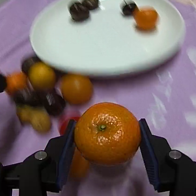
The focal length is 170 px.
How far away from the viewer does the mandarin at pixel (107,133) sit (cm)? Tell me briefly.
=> About 9.3cm from the camera.
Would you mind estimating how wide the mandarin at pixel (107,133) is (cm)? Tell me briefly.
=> 4.3cm wide.
